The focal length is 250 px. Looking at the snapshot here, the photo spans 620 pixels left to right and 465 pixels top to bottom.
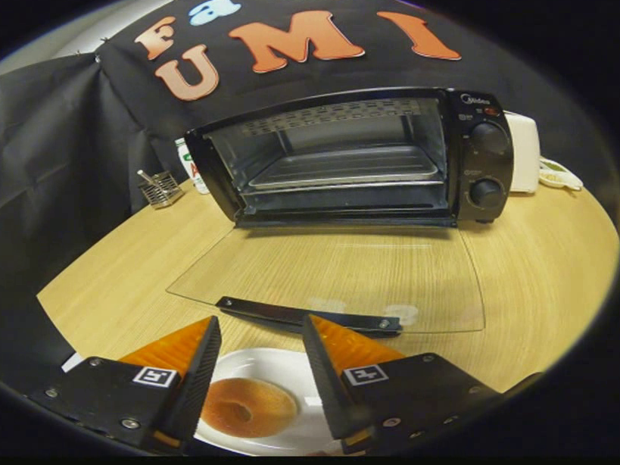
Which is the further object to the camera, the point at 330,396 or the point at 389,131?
the point at 389,131

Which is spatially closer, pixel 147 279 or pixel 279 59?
pixel 147 279

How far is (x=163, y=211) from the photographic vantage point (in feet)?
2.15

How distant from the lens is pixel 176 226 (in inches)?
20.41

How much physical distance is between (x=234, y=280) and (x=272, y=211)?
0.409 ft

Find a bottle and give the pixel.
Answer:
(191,168)

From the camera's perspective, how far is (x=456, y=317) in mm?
180

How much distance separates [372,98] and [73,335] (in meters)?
0.56

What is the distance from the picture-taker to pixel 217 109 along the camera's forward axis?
32.88 inches

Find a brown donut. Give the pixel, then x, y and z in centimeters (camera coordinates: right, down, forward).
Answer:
(248, 407), at (-3.5, 14.3, 13.0)

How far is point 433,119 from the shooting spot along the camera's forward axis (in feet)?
0.70

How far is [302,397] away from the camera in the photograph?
143mm

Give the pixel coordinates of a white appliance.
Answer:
(523, 151)

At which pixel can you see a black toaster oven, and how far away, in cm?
[354, 157], 37.8 cm

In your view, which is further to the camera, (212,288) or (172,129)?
(172,129)

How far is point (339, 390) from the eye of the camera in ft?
0.23

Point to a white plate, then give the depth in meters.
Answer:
(263,365), 0.173 meters

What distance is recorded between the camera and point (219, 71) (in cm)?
69.6

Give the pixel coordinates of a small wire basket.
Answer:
(161, 188)

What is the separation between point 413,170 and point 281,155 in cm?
29.2

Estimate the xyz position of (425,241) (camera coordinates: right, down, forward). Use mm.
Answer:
(138, 12, 271)

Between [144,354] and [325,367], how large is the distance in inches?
3.14

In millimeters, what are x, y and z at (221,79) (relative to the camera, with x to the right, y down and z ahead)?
(-300, -671, 725)
